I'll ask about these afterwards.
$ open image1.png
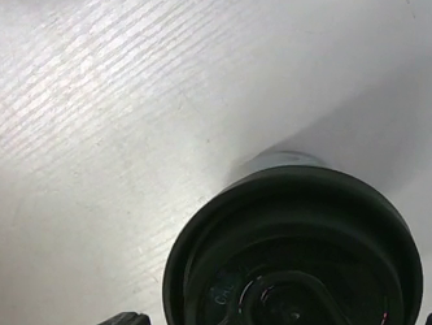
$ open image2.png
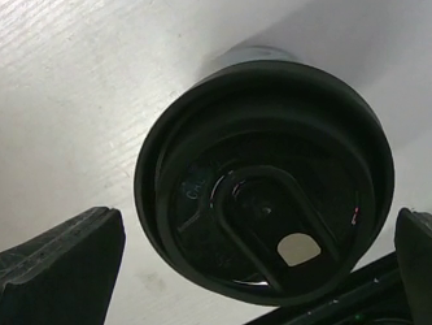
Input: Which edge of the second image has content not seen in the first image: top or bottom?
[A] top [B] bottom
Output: B
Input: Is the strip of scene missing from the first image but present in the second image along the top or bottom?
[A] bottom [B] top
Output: A
